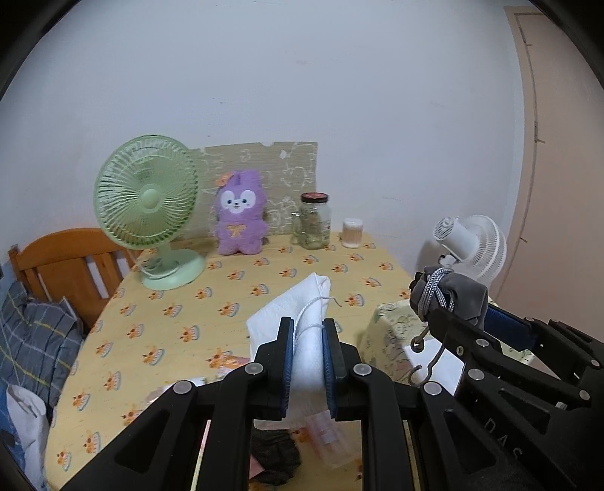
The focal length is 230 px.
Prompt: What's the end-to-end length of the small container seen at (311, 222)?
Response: About 15 cm.

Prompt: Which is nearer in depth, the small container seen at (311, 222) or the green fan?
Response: The green fan.

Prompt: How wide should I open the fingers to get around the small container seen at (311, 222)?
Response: About 10 cm.

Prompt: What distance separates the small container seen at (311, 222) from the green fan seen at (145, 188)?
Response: About 40 cm.

